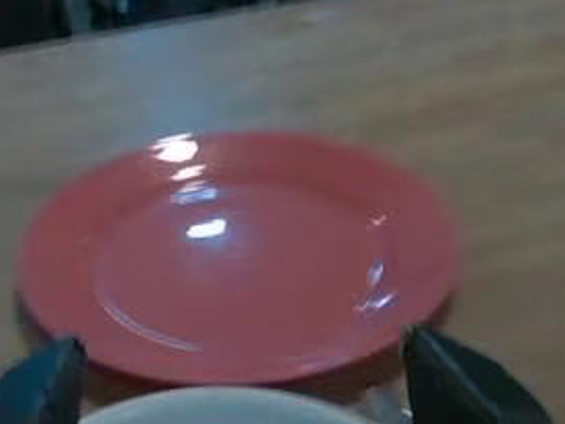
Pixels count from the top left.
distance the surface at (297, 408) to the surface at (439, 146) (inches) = 10.8
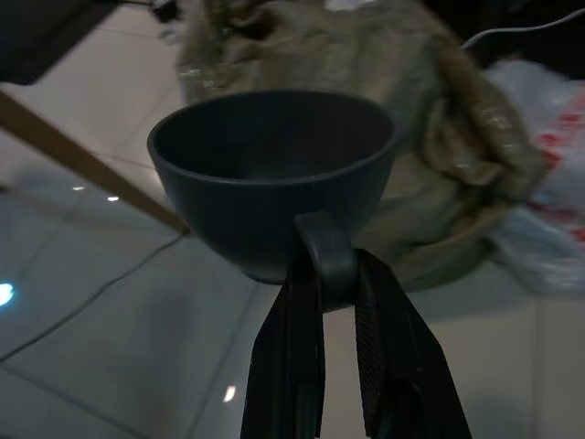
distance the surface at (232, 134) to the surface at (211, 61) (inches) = 18.5
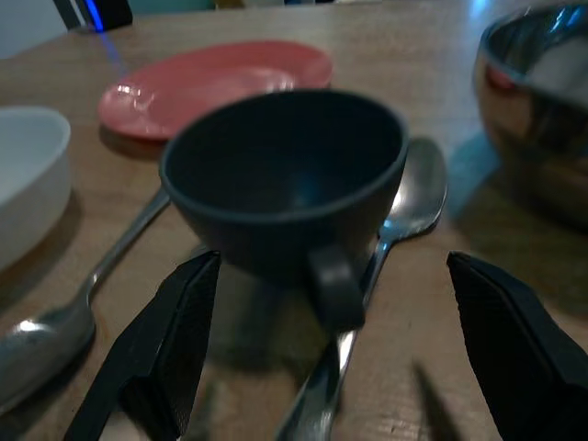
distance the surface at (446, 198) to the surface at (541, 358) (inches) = 5.5
